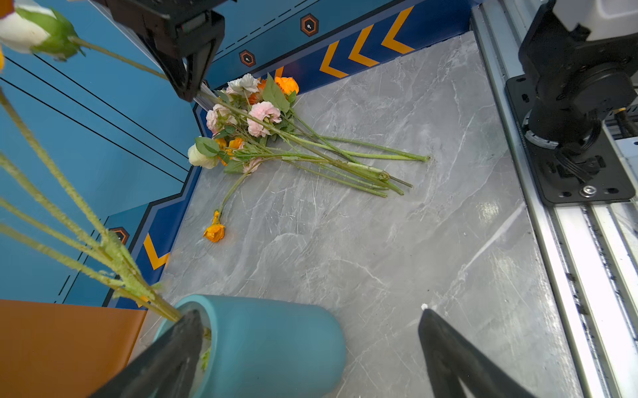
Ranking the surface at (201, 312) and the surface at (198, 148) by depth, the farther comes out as the surface at (198, 148).
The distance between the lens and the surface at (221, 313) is 161 millimeters.
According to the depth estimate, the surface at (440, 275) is 286 millimeters from the camera.
